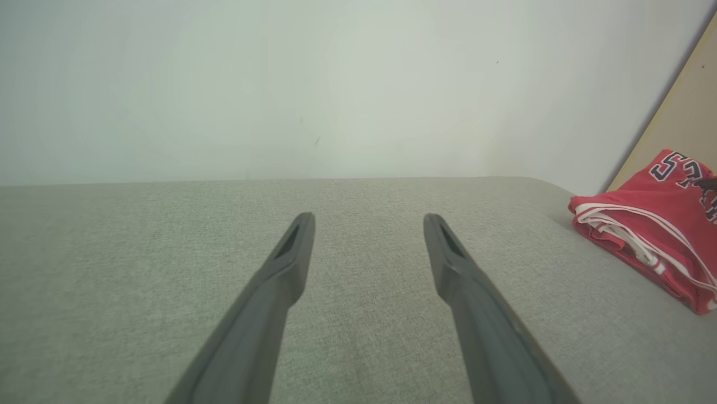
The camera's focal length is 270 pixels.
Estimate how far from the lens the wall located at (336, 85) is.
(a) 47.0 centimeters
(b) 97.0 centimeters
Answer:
a
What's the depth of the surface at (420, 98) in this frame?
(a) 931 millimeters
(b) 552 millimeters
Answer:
b
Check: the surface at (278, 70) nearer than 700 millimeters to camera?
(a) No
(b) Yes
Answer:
b
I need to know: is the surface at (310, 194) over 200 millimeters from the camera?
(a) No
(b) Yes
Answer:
b
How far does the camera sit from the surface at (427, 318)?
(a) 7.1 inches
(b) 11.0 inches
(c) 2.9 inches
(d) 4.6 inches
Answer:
a
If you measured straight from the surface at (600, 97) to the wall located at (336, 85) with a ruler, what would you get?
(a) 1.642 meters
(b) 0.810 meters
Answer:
b
